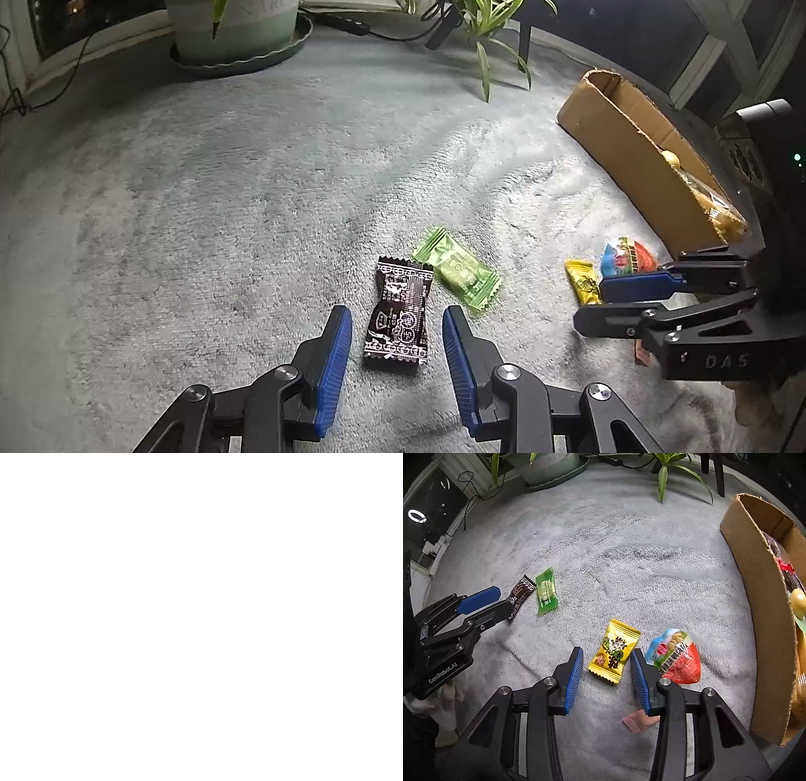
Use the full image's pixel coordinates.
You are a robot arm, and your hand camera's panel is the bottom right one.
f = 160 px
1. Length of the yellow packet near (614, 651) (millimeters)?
48 mm
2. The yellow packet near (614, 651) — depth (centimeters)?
12.2 cm
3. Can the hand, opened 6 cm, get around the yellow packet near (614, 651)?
Yes
